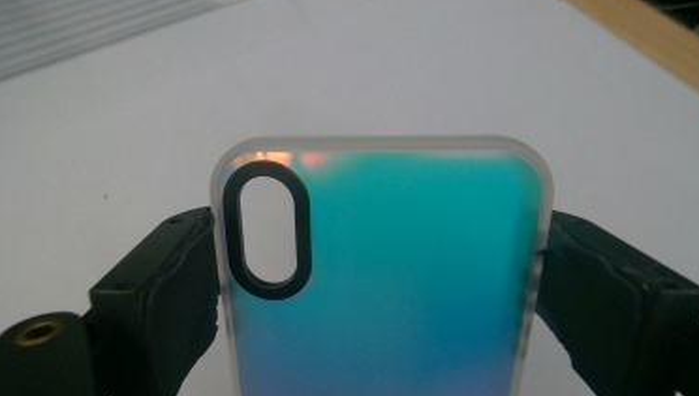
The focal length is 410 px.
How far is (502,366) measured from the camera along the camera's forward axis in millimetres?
96

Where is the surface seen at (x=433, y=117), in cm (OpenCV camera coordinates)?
(5.2, -5.0, 25.7)

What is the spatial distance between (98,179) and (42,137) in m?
0.045

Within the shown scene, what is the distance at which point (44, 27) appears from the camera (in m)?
0.259

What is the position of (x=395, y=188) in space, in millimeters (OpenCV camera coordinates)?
(9, -2, 84)

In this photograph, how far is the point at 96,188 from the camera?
0.682ft

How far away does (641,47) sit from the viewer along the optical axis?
1.111 ft

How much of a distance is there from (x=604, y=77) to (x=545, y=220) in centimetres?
26.1

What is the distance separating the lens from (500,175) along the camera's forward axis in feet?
0.274

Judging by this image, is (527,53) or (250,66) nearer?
(250,66)

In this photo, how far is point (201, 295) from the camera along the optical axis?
81 millimetres

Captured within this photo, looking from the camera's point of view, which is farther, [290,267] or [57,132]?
[57,132]

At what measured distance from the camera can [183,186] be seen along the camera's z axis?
214mm

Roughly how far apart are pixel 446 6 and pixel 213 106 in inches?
7.57

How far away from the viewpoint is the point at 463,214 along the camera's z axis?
85 mm

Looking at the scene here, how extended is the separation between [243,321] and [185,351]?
2.1 cm

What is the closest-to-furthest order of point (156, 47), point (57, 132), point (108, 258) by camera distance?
1. point (108, 258)
2. point (57, 132)
3. point (156, 47)

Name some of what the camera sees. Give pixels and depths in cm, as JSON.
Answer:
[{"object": "phone case", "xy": [388, 297], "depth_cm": 9.0}]
